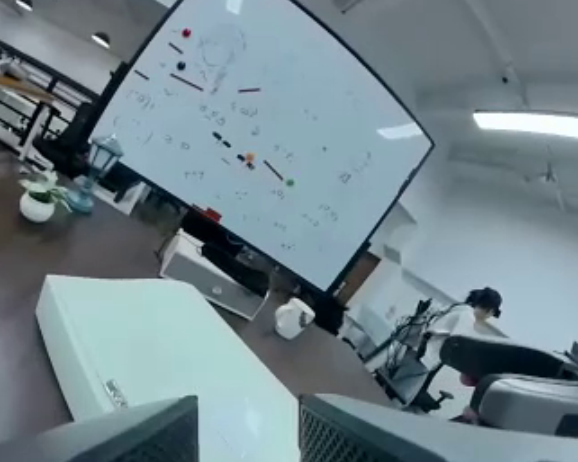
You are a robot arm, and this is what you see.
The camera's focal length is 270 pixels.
Is the gap between the camera and the folder at (173, 353) smaller than 0.37m?
yep
Calculate the distance from the spot at (424, 49) to the folder at (173, 353). In m, please.
The distance is about 3.72m.
What's the distance to the spot at (440, 193) from the camera position, in m?
Roughly 4.06m from the viewpoint.
